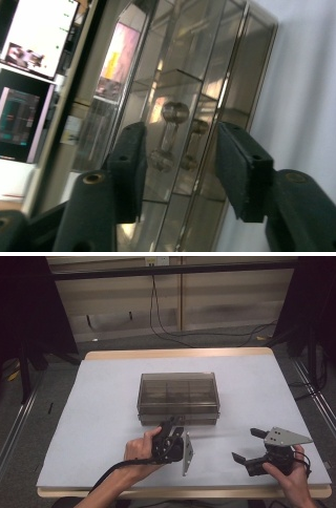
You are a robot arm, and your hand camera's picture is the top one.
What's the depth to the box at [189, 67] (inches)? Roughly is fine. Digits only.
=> 6
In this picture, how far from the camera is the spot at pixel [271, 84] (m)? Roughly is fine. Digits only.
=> 0.18
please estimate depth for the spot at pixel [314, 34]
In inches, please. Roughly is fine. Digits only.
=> 6
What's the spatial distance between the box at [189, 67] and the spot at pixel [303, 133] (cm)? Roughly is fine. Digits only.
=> 9
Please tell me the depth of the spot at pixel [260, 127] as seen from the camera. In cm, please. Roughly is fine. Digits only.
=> 18
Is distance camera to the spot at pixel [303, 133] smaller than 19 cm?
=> yes
